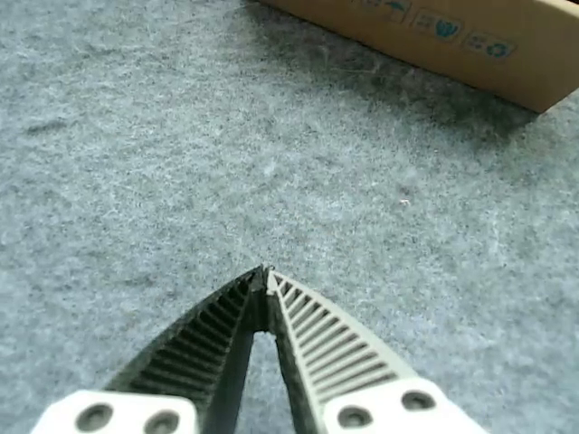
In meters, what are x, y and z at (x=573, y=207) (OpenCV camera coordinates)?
(0.121, -0.004, 0.174)

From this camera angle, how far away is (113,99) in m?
0.169

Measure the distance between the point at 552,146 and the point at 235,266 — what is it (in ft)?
0.485

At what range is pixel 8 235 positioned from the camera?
0.493ft

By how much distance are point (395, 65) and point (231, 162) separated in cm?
8.8

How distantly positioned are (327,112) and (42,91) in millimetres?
118

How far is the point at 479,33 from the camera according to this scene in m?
0.161

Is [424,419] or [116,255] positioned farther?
[116,255]

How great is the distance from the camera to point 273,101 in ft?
0.573

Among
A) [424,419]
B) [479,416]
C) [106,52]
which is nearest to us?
[424,419]

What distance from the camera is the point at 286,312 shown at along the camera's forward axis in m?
0.108

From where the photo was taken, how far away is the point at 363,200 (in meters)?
0.166

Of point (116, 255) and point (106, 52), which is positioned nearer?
point (116, 255)

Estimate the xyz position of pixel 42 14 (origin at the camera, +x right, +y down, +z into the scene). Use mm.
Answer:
(-108, -89, 177)

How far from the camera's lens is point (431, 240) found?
0.538ft

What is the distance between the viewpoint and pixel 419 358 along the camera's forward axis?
0.495 feet

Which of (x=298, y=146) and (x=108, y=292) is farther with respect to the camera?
(x=298, y=146)

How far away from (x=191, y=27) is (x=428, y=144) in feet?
0.381

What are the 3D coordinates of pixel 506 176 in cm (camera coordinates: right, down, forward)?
(9.3, -1.8, 17.5)

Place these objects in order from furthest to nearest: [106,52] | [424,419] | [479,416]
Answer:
[106,52] → [479,416] → [424,419]

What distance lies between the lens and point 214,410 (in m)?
0.081

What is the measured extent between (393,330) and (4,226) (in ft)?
0.492

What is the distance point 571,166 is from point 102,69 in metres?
0.206
